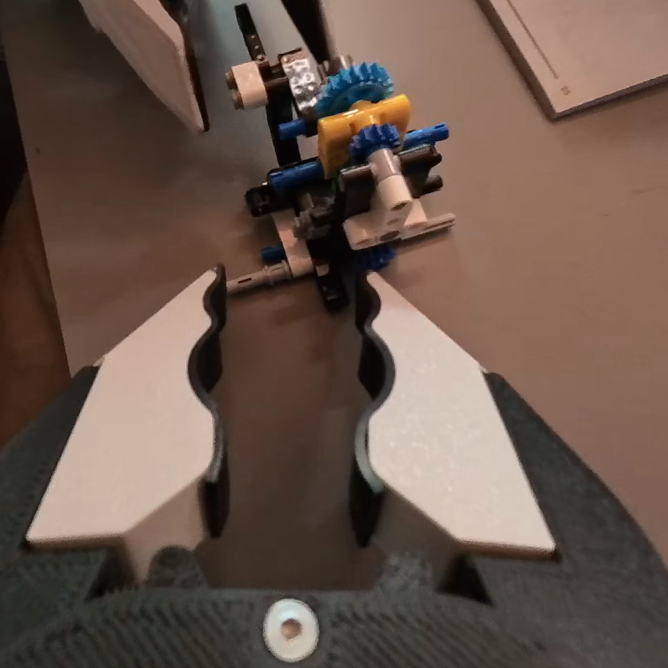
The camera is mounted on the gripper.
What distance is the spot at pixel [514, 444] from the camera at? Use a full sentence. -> In camera coordinates, the spot at pixel [514, 444] has a depth of 8 cm.
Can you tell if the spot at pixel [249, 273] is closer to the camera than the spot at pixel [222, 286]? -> No
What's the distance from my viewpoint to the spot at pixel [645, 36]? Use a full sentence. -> From where the picture was taken, the spot at pixel [645, 36] is about 19 cm away.
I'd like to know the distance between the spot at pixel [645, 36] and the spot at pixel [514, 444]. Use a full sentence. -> As the crow flies, the spot at pixel [645, 36] to the spot at pixel [514, 444] is 20 cm.
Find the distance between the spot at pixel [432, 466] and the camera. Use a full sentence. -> Relative to the camera, the spot at pixel [432, 466] sits at a depth of 8 cm.
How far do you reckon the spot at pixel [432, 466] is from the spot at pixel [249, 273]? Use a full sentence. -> A string stretched from the spot at pixel [432, 466] to the spot at pixel [249, 273] would measure 11 cm.
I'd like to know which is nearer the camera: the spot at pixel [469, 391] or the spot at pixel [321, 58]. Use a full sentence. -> For the spot at pixel [469, 391] versus the spot at pixel [321, 58], closer to the camera is the spot at pixel [469, 391].
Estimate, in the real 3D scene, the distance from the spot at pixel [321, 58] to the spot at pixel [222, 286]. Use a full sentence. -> Going straight from the spot at pixel [321, 58] to the spot at pixel [222, 286] covers 9 cm.
